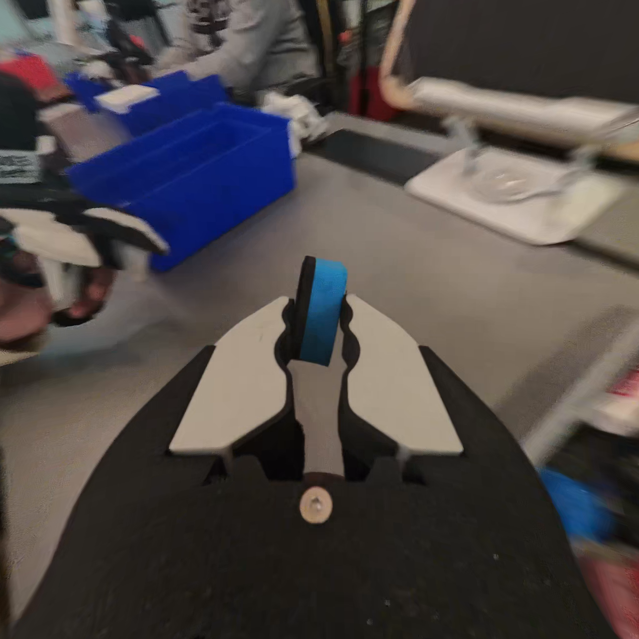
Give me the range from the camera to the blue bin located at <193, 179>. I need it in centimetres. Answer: 33.7 cm
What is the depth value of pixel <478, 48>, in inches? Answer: 10.1 in
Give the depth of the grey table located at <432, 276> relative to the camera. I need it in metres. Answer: 0.314 m
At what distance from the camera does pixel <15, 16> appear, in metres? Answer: 2.921 m
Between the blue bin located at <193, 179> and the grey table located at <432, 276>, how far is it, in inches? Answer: 12.5 in
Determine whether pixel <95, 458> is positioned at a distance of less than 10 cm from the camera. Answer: no
